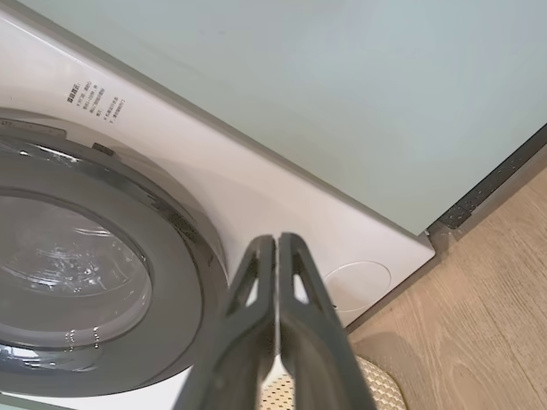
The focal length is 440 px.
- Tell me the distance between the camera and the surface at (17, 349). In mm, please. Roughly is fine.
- approx. 638 millimeters
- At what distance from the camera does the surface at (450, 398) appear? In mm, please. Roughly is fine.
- approx. 541 millimeters
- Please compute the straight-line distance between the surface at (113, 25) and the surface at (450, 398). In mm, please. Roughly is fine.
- approx. 557 millimeters
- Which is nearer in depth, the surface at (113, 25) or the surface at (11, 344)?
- the surface at (113, 25)
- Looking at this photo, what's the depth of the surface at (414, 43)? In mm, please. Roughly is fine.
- approx. 415 millimeters
